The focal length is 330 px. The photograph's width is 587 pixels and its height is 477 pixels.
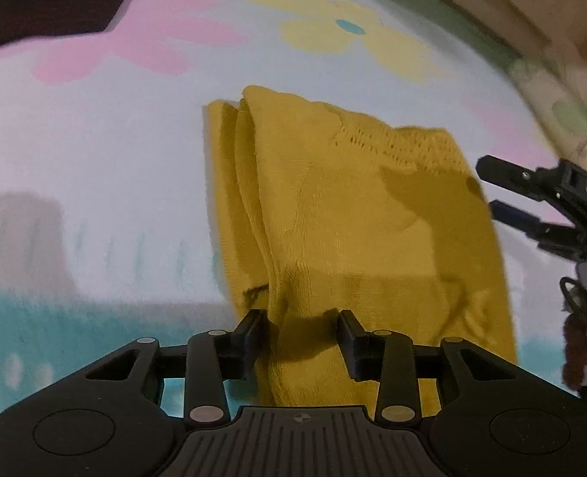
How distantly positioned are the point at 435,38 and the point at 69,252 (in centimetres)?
69.5

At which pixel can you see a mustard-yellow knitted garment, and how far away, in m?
(349, 223), 0.177 m

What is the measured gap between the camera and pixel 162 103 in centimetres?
20.6

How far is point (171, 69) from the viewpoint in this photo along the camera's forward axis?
0.741 feet

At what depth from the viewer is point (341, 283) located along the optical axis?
16.2 cm

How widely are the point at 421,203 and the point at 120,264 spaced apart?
0.185 meters

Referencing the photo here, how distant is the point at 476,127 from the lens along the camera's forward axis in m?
0.378

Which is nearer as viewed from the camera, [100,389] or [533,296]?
[100,389]

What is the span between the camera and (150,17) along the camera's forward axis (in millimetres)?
253

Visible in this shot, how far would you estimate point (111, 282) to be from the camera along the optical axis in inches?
5.51

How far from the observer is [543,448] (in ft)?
0.129

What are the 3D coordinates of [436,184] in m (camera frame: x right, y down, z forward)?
(0.104, -0.040, 0.218)

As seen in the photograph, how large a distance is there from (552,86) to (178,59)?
0.810m

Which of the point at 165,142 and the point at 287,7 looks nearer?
the point at 165,142

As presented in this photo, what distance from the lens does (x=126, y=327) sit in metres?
0.133

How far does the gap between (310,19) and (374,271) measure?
1.173 feet

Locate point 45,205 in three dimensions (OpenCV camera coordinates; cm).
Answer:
(-13.9, -2.0, 14.3)

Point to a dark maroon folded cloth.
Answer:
[52, 1]

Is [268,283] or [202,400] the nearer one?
[202,400]
